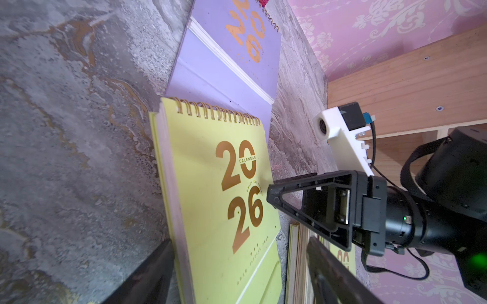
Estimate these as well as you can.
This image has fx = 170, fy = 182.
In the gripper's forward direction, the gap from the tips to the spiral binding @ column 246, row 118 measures 4.9 inches.
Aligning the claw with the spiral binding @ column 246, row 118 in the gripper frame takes 0.2 inches right and 1.2 inches up.
